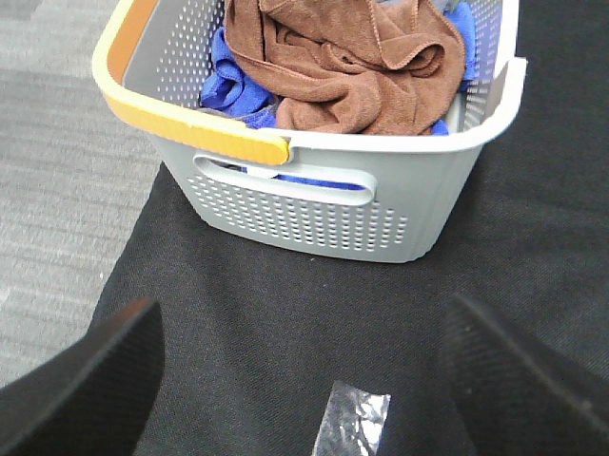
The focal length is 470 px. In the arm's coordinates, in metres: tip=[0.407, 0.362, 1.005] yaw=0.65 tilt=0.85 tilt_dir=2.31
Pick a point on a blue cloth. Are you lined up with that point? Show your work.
Blue cloth: pixel (229, 80)
Going straight down, the gripper lands at: (329, 414)
Gap right in the picture ≈ -0.091 m
Gap up in the picture ≈ 0.300 m
Picture right, in the arm's axes = (cos(yaw), sin(yaw)) = (cos(0.65), sin(0.65)) = (0.796, 0.605)
Picture up, in the arm's axes = (-sin(yaw), cos(yaw)) = (-0.605, 0.796)
Move = gap right × picture right + gap up × picture up = -0.091 × (0.796, 0.605) + 0.300 × (-0.605, 0.796) = (-0.254, 0.184) m
Target = tip + move = (0.407, 0.362) + (-0.254, 0.184) = (0.153, 0.546) m
Distance to move = √((-0.254)² + 0.184²) = 0.314 m
Lined up (within 0.02 m)? 0.314 ≥ 0.02, so no
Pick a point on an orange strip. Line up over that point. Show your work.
Orange strip: pixel (191, 128)
Going straight down, the gripper lands at: (329, 414)
Gap right in the picture ≈ -0.072 m
Gap up in the picture ≈ 0.137 m
Picture right, in the arm's axes = (cos(yaw), sin(yaw)) = (cos(0.65), sin(0.65)) = (0.796, 0.605)
Picture up, in the arm's axes = (-sin(yaw), cos(yaw)) = (-0.605, 0.796)
Move = gap right × picture right + gap up × picture up = -0.072 × (0.796, 0.605) + 0.137 × (-0.605, 0.796) = (-0.140, 0.065) m
Target = tip + move = (0.407, 0.362) + (-0.140, 0.065) = (0.267, 0.427) m
Distance to move = √((-0.140)² + 0.065²) = 0.154 m
Lined up before the move (within 0.02 m)? 0.154 ≥ 0.02, so no
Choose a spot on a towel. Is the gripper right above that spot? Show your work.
Towel: pixel (352, 66)
Going straight down, the gripper lands at: (329, 414)
Gap right in the picture ≈ 0.028 m
Gap up in the picture ≈ 0.274 m
Picture right, in the arm's axes = (cos(yaw), sin(yaw)) = (cos(0.65), sin(0.65)) = (0.796, 0.605)
Picture up, in the arm's axes = (-sin(yaw), cos(yaw)) = (-0.605, 0.796)
Move = gap right × picture right + gap up × picture up = 0.028 × (0.796, 0.605) + 0.274 × (-0.605, 0.796) = (-0.143, 0.235) m
Target = tip + move = (0.407, 0.362) + (-0.143, 0.235) = (0.264, 0.597) m
Distance to move = √((-0.143)² + 0.235²) = 0.275 m
Lined up (within 0.02 m)? 0.275 ≥ 0.02, so no
